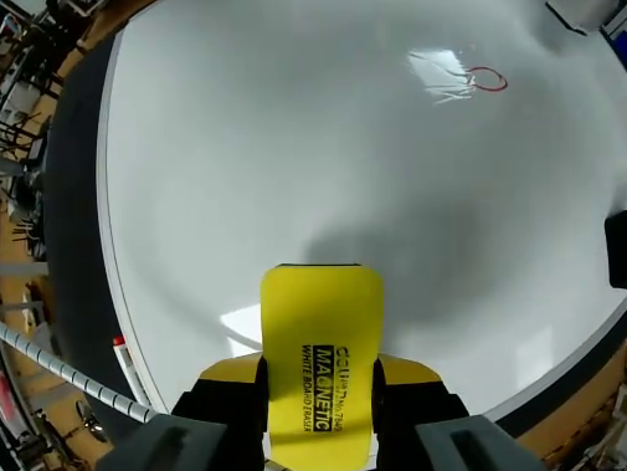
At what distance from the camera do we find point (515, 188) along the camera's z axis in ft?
0.49

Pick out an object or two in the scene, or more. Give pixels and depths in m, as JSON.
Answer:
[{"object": "eraser", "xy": [323, 338], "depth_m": 0.090}]

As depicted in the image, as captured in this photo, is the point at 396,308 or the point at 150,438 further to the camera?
the point at 396,308

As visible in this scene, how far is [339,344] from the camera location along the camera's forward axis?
0.09 meters

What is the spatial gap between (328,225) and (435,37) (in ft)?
0.64

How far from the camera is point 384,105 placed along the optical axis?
16.4 cm

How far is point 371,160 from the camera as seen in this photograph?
161 mm

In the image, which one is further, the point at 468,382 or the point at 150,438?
the point at 468,382

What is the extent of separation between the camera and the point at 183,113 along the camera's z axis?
181 mm

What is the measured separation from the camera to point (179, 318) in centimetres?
16.7

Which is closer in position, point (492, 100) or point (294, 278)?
point (294, 278)

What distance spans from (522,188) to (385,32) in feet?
0.55

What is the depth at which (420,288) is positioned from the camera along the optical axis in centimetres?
15.2

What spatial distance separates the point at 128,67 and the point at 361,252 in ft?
1.06

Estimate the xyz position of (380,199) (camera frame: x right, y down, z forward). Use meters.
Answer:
(0.042, -0.023, 0.159)

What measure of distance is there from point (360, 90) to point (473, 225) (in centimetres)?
12.3

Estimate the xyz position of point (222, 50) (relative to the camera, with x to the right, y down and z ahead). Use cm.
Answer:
(-8.3, -16.8, 18.4)

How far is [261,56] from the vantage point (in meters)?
0.18
